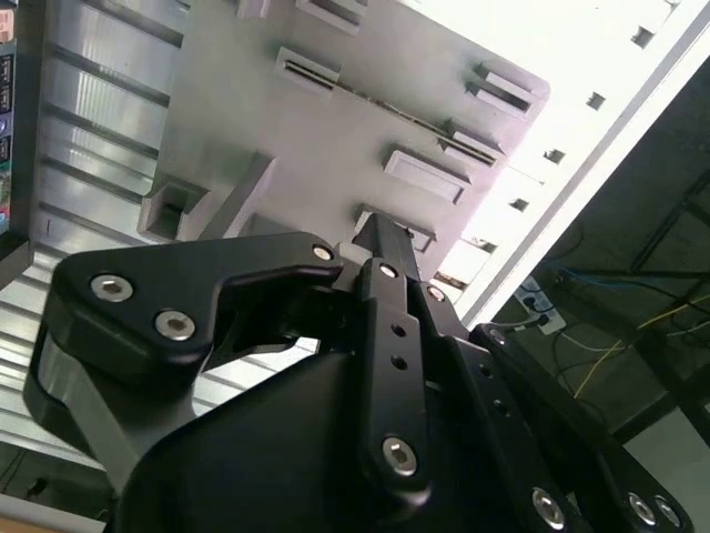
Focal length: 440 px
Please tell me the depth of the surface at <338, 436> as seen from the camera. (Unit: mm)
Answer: 73 mm
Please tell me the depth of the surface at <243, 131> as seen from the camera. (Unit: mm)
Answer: 289 mm
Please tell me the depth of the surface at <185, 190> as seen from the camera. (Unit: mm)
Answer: 304 mm
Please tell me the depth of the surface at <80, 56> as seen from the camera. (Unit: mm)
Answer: 274 mm
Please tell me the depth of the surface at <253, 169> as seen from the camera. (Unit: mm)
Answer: 276 mm
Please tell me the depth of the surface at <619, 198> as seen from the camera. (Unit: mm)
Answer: 1155 mm
